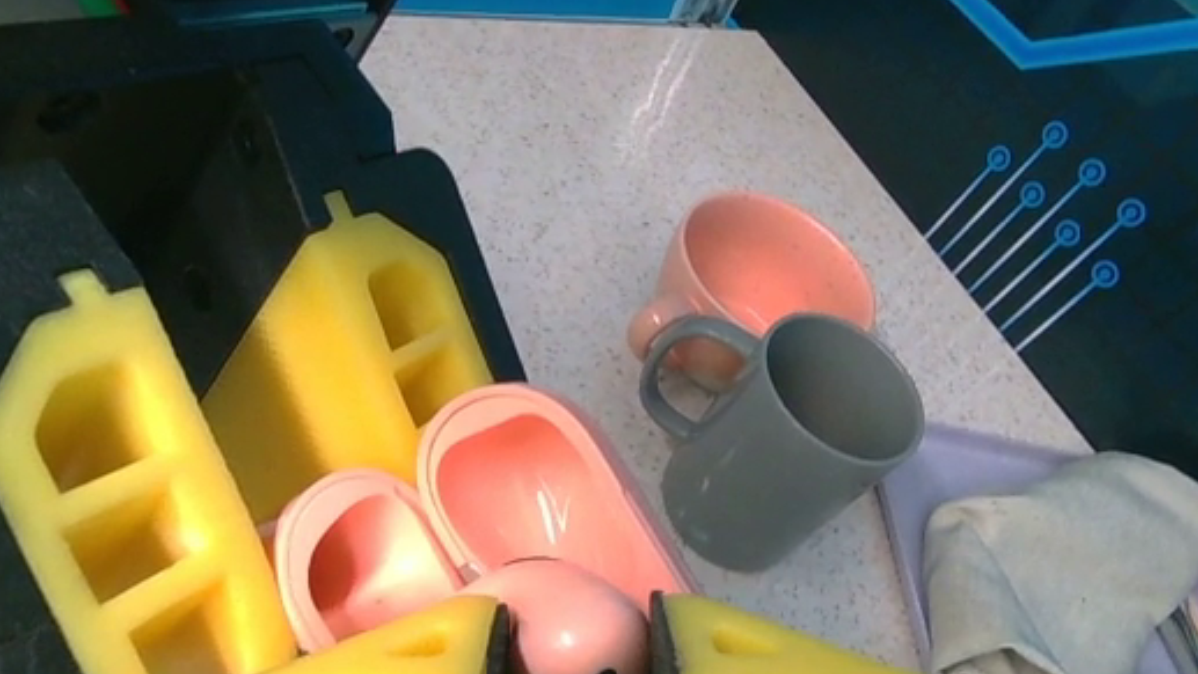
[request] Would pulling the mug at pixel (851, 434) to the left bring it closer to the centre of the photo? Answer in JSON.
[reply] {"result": "yes"}
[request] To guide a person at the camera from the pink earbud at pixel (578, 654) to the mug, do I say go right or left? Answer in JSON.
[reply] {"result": "right"}
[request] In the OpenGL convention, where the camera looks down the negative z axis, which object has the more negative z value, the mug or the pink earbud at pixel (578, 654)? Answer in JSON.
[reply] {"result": "the mug"}
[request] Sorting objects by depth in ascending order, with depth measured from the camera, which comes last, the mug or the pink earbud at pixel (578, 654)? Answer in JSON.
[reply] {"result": "the mug"}
